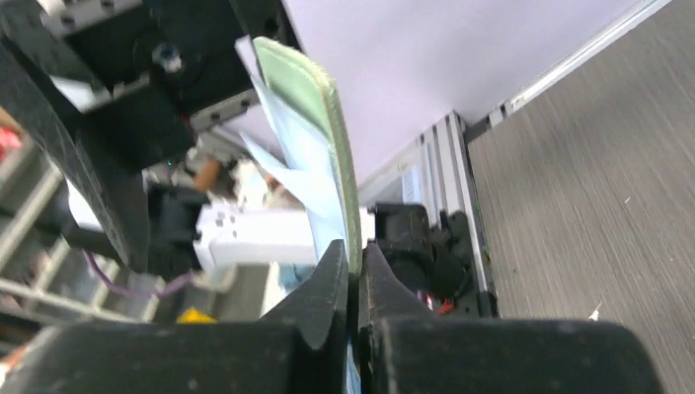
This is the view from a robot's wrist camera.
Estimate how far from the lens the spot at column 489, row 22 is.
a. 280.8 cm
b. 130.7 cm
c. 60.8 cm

c

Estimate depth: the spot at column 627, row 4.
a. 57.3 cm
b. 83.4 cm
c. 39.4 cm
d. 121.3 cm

a

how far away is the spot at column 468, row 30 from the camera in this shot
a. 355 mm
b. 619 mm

b

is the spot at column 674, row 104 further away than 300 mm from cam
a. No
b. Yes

b

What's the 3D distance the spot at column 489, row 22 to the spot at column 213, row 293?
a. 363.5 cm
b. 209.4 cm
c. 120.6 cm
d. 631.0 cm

a

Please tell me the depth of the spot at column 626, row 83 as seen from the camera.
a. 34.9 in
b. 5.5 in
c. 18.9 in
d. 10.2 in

c

